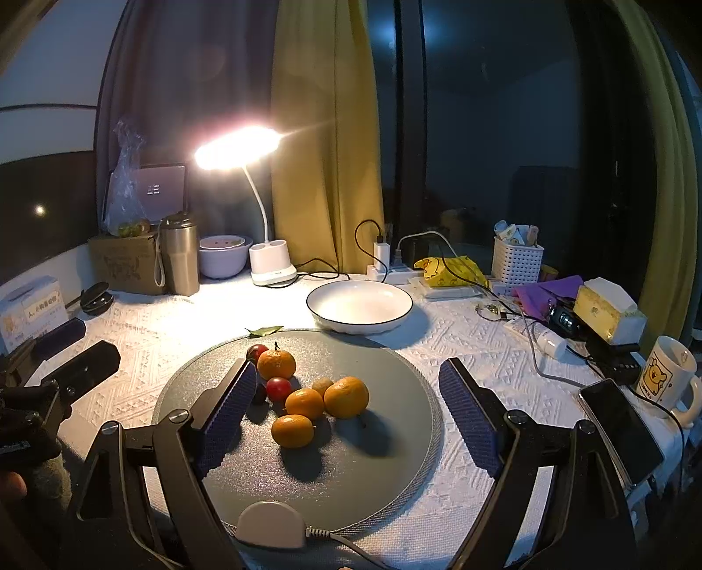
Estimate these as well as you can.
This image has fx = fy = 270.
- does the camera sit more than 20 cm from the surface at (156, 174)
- Yes
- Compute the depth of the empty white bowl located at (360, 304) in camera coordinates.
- 48.9 cm
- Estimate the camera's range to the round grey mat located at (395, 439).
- 22.3 cm
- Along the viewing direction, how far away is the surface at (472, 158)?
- 60.5 cm
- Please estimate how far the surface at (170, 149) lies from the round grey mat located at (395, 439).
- 78.6 cm
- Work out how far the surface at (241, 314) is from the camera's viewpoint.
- 45.2 cm
